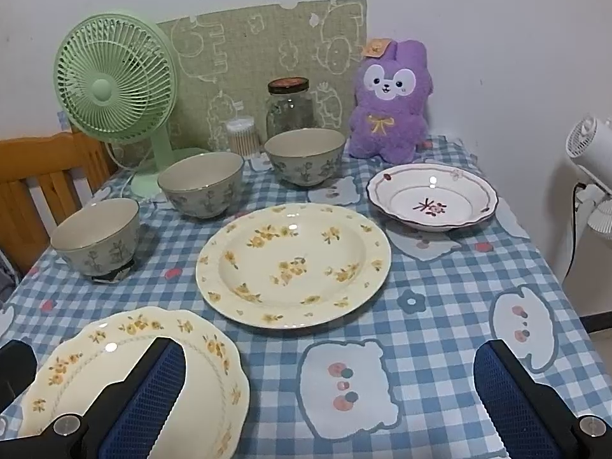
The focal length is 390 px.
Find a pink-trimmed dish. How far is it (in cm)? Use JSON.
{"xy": [428, 197], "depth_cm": 54.5}
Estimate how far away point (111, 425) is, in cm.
7.0
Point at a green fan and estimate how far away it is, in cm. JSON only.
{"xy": [114, 67], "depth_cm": 45.6}
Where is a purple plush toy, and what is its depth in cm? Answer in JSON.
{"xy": [393, 84], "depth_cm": 61.6}
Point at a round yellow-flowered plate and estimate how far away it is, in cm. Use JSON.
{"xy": [291, 265], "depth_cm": 44.0}
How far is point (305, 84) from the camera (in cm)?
62.9
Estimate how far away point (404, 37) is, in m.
0.653
